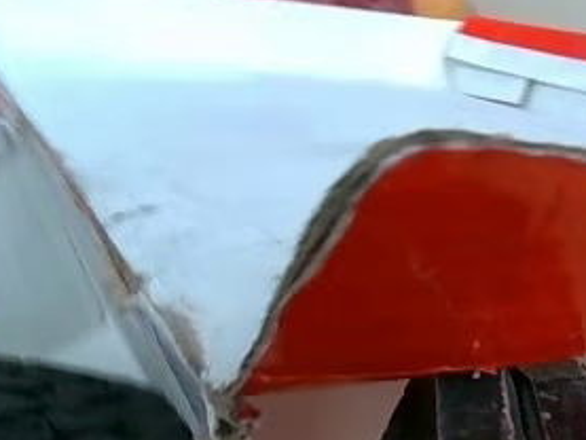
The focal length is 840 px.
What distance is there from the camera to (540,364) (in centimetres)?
7.5

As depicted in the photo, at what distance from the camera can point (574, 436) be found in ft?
0.219

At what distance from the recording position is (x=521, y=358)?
7.5 centimetres

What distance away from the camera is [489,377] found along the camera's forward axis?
7.4 centimetres

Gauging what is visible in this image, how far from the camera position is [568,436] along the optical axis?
67mm

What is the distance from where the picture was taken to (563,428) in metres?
0.067

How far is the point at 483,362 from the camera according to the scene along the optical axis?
0.074m

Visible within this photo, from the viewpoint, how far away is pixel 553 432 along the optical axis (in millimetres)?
67

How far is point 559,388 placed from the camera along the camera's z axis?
0.234ft
